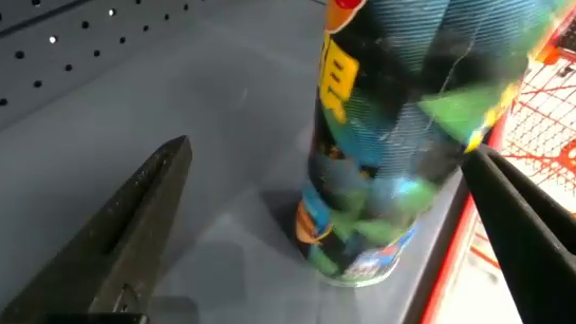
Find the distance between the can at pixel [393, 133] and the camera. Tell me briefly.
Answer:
That's 9.4 cm.
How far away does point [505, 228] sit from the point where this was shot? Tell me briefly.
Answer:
That's 9.3 cm.
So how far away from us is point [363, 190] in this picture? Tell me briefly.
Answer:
11.4 cm.
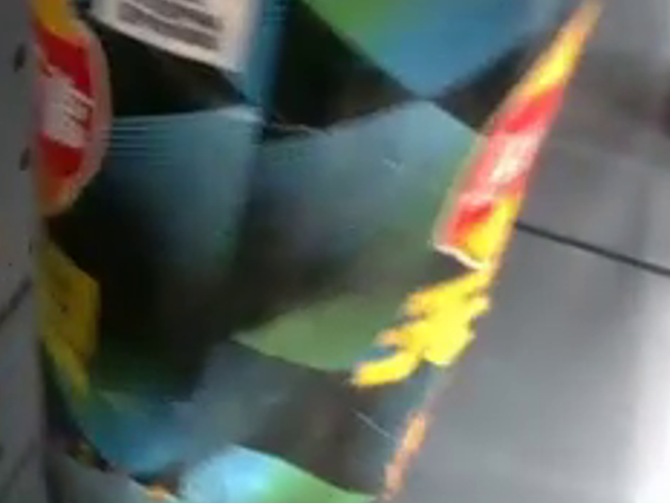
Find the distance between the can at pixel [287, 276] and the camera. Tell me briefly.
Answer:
That's 10.9 cm.
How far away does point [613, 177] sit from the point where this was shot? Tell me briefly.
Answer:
That's 38.7 cm.
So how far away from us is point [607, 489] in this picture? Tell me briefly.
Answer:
26.3 cm.
